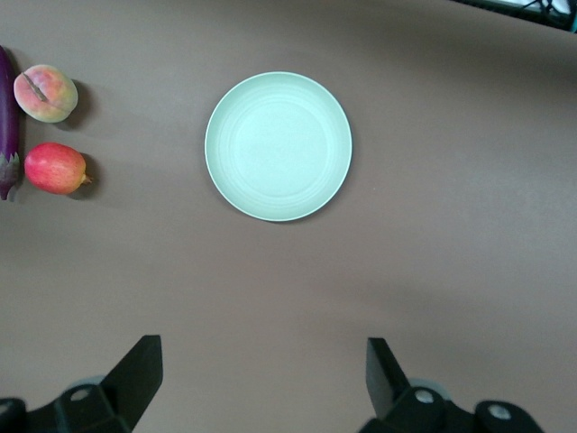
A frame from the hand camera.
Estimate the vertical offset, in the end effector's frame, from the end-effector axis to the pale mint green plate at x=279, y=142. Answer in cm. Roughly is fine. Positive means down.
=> -13
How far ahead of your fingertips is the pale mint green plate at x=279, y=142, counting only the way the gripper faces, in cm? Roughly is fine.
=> 41
